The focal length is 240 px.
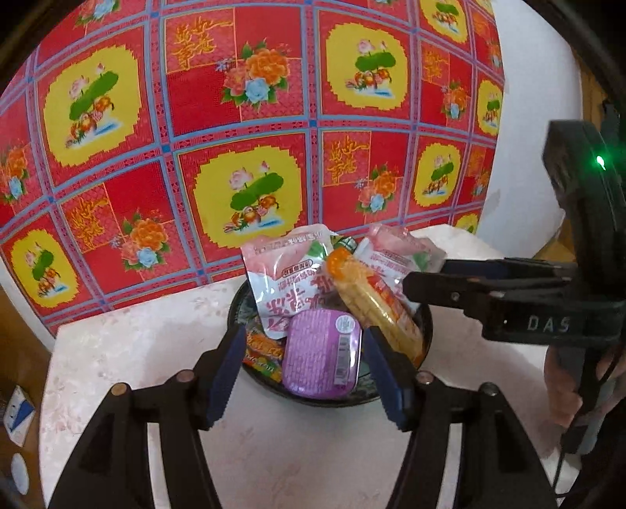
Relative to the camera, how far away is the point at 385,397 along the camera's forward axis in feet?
0.258

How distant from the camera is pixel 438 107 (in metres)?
0.244

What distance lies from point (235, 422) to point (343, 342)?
0.096 meters

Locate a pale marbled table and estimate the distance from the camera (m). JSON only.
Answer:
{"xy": [137, 352], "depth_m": 0.179}

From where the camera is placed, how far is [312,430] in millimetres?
134

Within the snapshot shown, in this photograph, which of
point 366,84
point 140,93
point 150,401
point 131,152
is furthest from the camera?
point 366,84

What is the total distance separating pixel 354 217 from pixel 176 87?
0.258 m

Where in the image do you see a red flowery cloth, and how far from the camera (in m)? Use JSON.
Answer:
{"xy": [234, 117], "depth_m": 0.184}

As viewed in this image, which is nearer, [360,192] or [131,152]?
[131,152]

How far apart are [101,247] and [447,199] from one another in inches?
20.25

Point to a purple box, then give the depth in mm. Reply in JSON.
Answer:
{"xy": [321, 352], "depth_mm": 142}

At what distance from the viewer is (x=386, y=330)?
13.8 cm

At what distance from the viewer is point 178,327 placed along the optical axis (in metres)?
0.207

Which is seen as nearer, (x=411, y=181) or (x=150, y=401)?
(x=150, y=401)

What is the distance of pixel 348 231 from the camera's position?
0.315 metres

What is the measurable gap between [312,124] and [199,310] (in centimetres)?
22.2

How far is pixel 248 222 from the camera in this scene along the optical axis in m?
0.254

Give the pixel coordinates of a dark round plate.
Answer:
(424, 333)

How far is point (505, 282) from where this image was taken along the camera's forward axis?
3.44 inches

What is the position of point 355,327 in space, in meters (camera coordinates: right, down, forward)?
(0.034, 0.039, 0.149)

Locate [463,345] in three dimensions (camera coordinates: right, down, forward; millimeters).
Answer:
(145, 71, 173)
